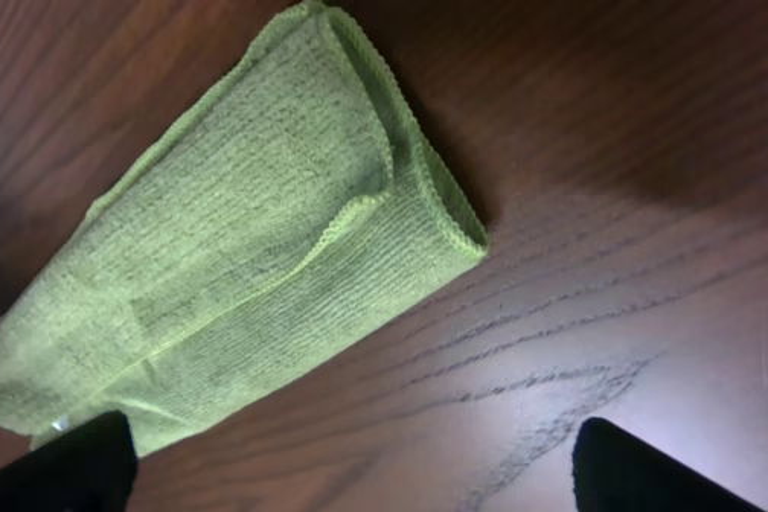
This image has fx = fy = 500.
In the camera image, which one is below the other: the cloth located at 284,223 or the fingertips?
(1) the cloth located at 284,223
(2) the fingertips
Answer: (2) the fingertips
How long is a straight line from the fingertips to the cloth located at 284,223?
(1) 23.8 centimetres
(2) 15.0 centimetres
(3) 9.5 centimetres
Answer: (3) 9.5 centimetres
